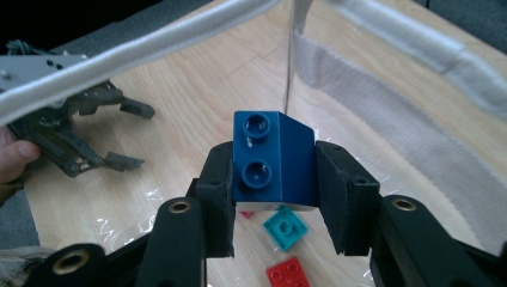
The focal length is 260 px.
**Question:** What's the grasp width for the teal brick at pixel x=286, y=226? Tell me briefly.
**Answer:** 33 mm or so.

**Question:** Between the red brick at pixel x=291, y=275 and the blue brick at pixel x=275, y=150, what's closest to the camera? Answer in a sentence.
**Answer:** The blue brick is nearer.

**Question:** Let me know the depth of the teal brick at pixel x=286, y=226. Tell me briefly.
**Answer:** About 250 mm from the camera.

